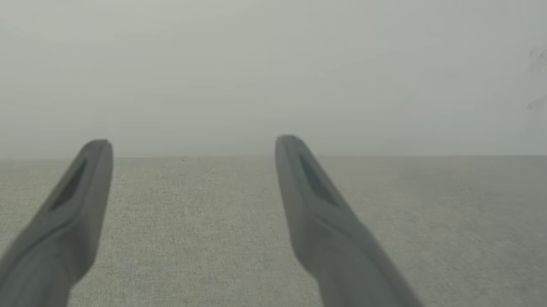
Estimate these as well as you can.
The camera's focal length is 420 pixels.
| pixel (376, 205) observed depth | 16.7 in |
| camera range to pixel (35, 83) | 20.9 in |
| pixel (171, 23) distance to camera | 21.7 in |
